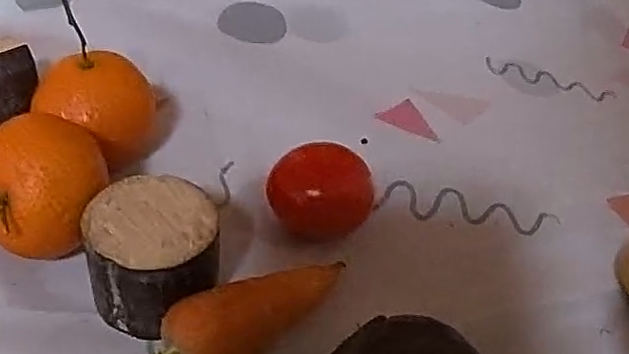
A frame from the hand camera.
### Pretend the robot grabs the carrot and brings it to the red tomato at (321, 188). Does the gripper carry it left or right in the frame?
right

### Is the red tomato at (321, 188) narrow enough to go between the gripper's fingers at their full opening of 19 millimeters? Return a boolean.
false

### Tell me whether the carrot needs to go down or up in the image to reach the red tomato at (321, 188).
up

